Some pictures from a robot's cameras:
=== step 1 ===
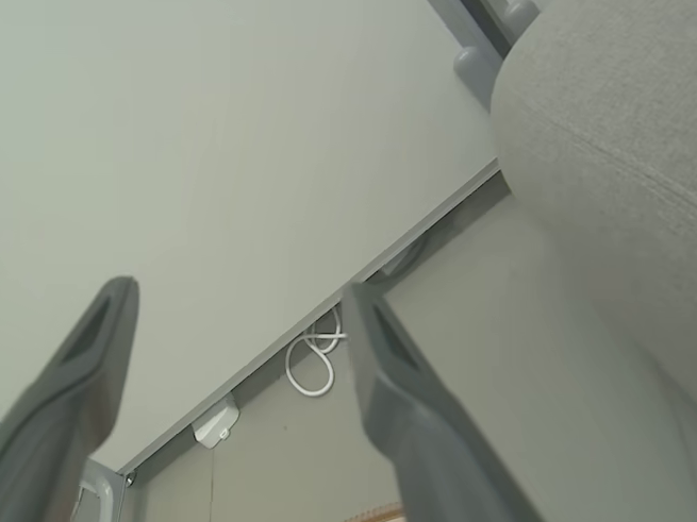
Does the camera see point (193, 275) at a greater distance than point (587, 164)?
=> Yes
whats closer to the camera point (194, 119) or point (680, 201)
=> Point (680, 201)
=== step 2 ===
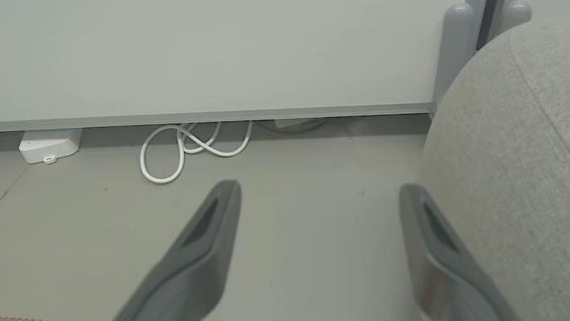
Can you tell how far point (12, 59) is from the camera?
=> About 0.665 m
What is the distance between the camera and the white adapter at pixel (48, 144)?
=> About 0.773 m
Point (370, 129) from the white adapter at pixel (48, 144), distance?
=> About 0.591 m
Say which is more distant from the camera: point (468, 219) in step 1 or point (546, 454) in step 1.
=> Point (468, 219) in step 1
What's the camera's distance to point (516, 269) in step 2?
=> About 0.175 m
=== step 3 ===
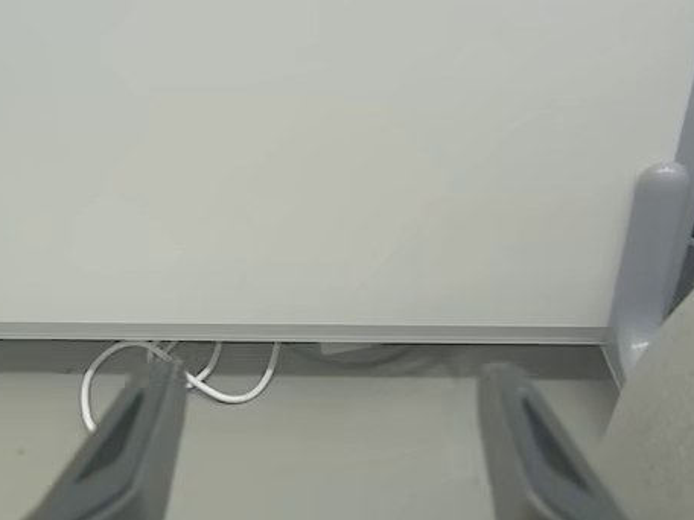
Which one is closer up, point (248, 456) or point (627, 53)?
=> Point (627, 53)
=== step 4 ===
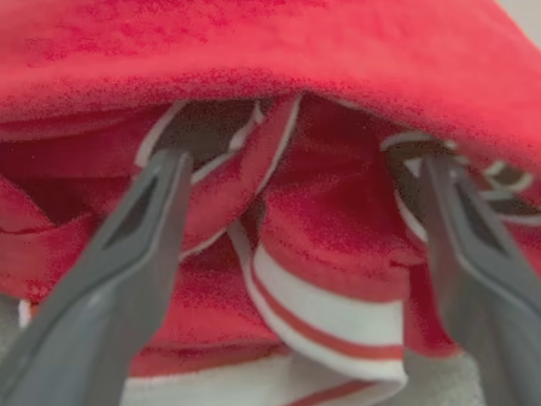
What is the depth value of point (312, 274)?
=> About 0.118 m
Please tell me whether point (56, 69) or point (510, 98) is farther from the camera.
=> Point (56, 69)
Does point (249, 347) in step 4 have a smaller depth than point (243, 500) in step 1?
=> Yes
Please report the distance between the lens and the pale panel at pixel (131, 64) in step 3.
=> About 0.591 m
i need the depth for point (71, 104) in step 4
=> About 0.112 m
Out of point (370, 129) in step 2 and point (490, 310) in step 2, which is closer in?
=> Point (490, 310) in step 2
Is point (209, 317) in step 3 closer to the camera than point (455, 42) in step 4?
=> No
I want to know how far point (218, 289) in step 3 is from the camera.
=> About 0.694 m
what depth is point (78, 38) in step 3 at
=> About 0.582 m
